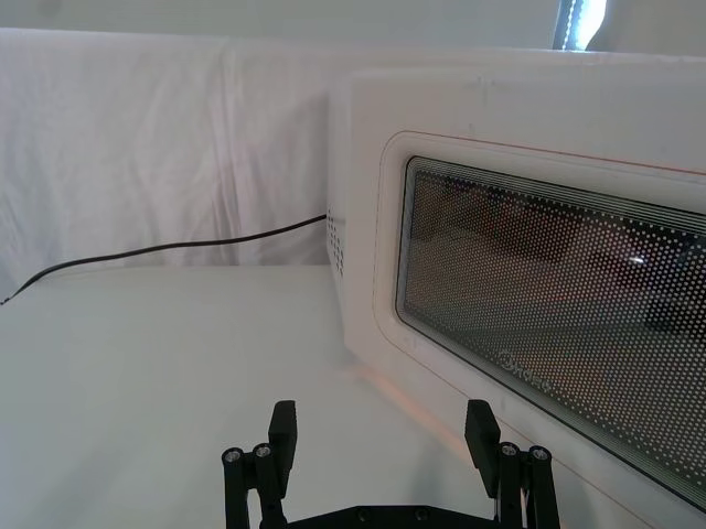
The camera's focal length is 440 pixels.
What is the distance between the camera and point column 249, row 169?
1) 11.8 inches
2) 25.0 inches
2
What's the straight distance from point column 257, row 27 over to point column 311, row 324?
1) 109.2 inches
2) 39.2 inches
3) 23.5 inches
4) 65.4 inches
3
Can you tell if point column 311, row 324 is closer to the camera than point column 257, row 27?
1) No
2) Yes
2
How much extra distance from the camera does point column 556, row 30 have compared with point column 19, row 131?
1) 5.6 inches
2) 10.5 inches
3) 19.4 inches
2
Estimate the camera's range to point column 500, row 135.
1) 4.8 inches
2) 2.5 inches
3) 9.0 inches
3
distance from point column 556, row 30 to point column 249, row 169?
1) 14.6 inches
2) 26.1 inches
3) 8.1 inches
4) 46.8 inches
2
